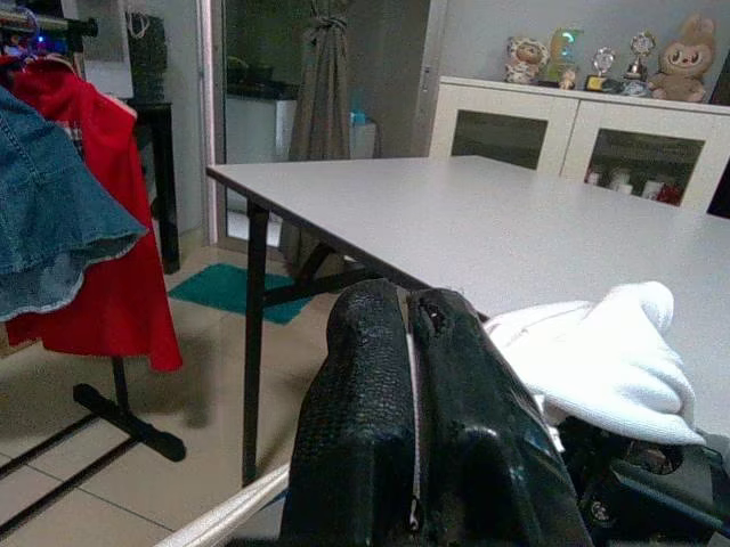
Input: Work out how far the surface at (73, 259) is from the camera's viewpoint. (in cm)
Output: 74.2 centimeters or so.
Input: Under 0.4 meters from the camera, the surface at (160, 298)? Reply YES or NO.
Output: NO
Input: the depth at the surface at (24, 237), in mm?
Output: It's roughly 683 millimeters from the lens.
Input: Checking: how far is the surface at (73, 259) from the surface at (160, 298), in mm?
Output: I'd say 160 millimeters.
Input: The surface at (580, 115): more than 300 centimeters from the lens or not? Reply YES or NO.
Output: NO
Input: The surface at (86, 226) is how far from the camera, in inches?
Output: Looks like 27.0 inches.
